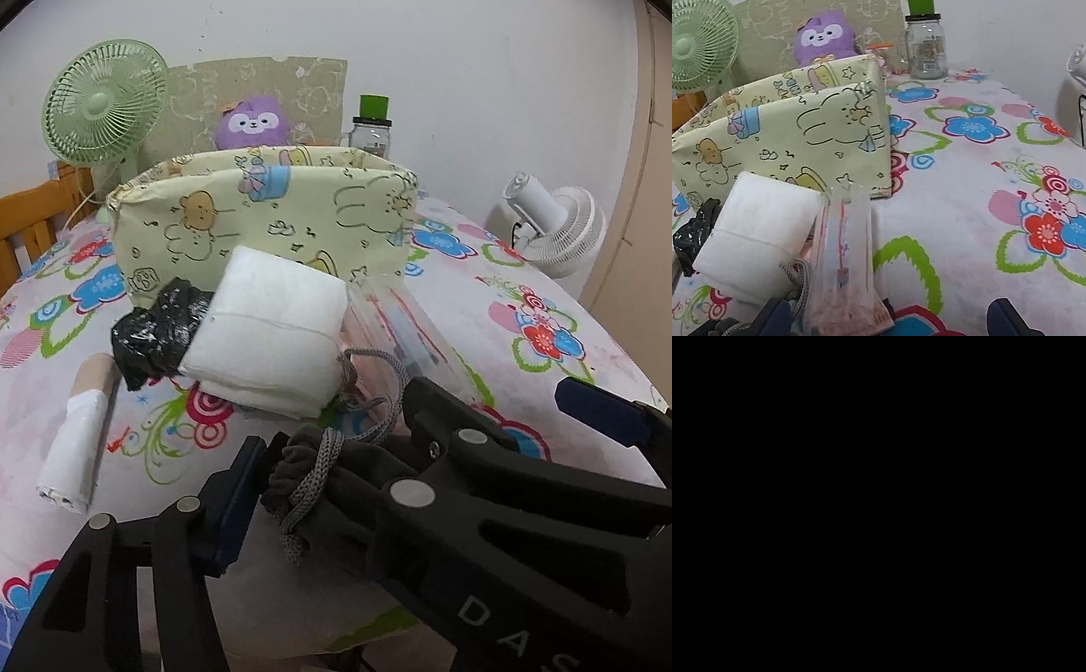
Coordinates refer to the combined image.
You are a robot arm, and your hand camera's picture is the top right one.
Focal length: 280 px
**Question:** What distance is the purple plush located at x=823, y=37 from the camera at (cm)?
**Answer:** 54.5 cm

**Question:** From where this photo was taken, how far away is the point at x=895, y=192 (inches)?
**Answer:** 9.2 in

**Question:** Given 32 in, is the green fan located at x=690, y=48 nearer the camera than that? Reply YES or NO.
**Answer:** YES

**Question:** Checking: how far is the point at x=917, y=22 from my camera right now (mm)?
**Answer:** 499 mm

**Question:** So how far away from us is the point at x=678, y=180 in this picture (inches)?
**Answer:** 8.0 in

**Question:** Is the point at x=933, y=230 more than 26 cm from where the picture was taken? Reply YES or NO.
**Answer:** NO

